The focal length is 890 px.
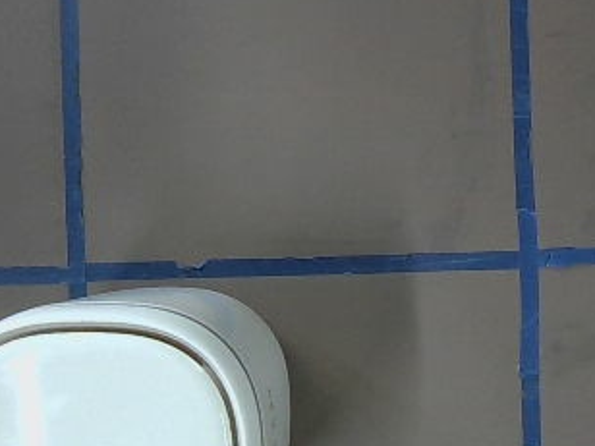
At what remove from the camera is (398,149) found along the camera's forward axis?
0.475 metres

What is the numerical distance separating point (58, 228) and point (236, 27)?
5.72 inches

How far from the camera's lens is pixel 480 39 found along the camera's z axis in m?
0.467

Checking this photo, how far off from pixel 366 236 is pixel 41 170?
0.179 meters

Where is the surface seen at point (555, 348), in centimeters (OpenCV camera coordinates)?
(13.8, 6.7, 46.7)

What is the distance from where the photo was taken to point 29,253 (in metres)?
0.505

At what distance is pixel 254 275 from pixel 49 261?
0.367 ft

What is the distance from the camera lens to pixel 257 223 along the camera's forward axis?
487 mm

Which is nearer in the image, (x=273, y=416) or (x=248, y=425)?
(x=248, y=425)

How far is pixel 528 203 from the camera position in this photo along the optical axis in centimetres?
46.6

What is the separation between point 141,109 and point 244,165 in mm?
63

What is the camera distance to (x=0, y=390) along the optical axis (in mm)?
364

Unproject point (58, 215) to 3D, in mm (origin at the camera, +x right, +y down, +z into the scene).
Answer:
(-128, -4, 501)

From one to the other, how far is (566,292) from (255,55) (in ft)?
0.688

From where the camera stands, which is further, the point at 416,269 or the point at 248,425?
the point at 416,269

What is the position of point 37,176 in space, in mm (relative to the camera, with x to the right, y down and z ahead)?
(-139, -25, 502)

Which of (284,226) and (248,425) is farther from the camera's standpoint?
(284,226)

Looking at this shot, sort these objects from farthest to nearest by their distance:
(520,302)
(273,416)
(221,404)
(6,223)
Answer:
(6,223) → (520,302) → (273,416) → (221,404)

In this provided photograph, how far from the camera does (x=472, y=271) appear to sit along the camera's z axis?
47.2 centimetres

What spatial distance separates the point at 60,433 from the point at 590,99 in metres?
0.303

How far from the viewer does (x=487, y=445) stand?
1.553 feet

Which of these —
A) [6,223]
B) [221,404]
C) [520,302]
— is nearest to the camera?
[221,404]

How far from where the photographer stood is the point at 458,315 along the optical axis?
473 mm
